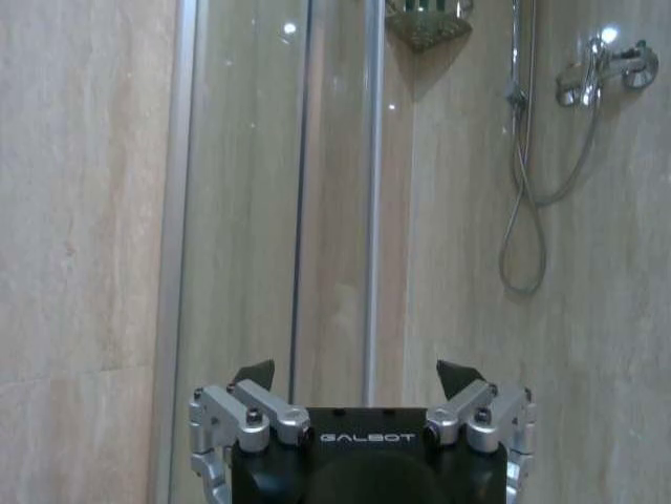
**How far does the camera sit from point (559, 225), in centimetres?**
94.8

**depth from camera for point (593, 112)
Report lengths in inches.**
35.8

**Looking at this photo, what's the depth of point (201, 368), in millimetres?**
703

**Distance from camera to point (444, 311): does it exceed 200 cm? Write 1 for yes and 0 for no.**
0

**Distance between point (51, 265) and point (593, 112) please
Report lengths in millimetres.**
1247

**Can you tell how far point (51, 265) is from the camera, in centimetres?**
56.0

